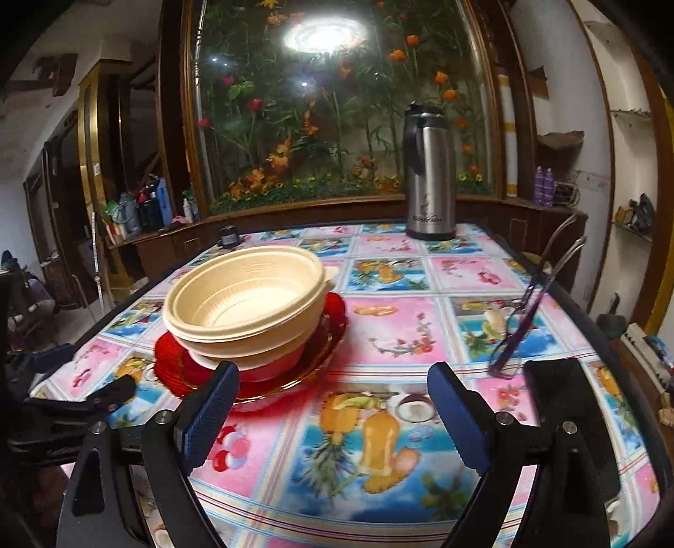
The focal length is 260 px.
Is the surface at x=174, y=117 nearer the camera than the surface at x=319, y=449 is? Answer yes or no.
no
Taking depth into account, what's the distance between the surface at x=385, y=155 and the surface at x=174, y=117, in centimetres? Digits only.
148.9
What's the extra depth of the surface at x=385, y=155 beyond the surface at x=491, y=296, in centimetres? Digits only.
95.3
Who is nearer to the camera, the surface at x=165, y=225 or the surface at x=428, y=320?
surface at x=428, y=320
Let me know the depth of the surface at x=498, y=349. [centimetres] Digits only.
23.1
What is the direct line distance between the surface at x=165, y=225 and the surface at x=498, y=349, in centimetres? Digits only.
196.6
